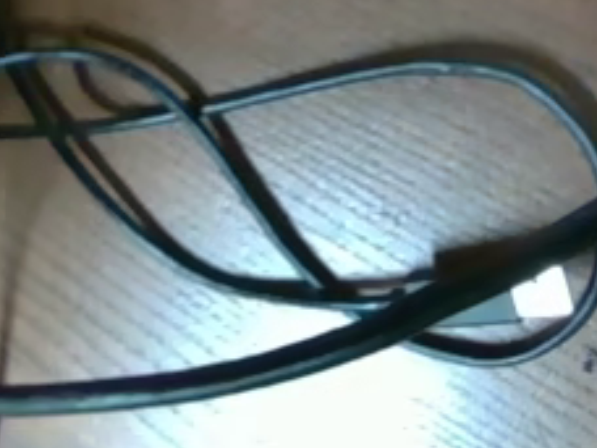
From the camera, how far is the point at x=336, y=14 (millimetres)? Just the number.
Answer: 227
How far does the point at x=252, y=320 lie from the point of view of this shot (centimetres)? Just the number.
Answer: 25
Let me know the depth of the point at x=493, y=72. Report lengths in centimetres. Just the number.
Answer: 21
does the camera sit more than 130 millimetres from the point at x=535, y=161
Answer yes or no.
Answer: yes
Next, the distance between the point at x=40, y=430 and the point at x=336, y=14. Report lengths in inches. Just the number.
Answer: 7
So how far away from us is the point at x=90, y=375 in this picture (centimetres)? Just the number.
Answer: 28
